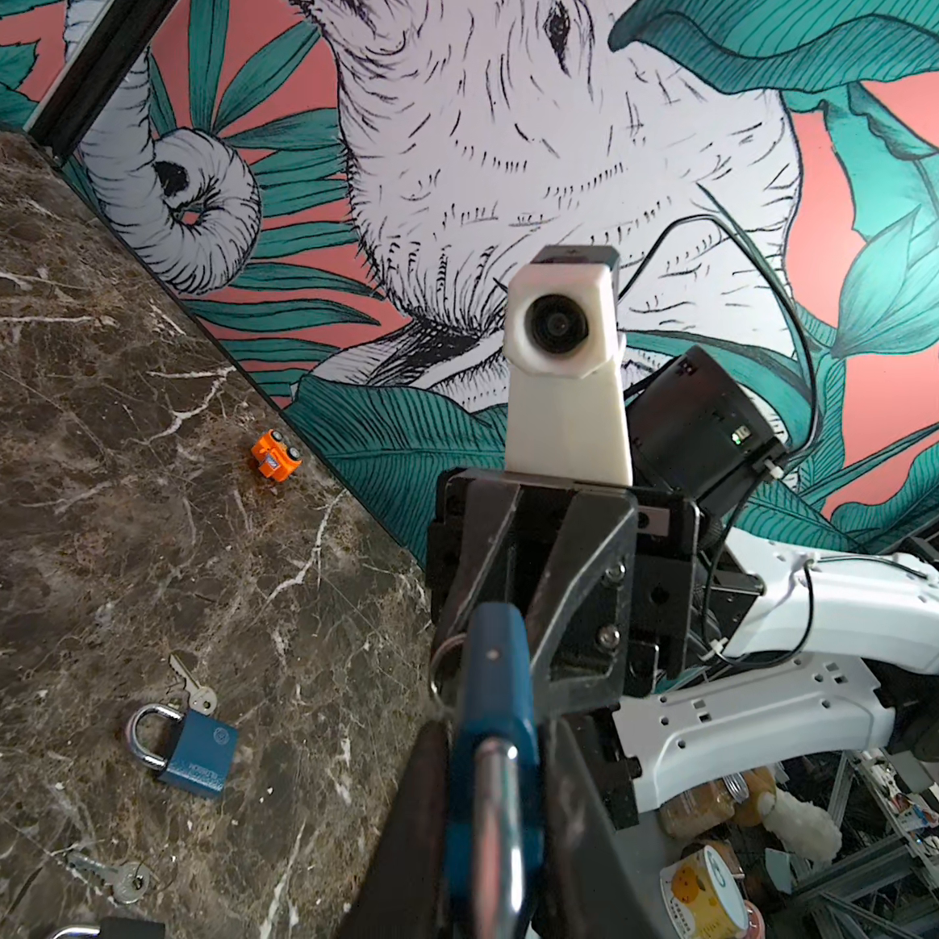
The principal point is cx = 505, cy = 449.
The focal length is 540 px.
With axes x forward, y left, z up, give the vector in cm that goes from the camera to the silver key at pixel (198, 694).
(34.8, 18.8, -15.4)
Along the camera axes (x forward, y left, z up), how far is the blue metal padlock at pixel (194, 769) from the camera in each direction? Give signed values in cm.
(30.6, 16.8, -17.5)
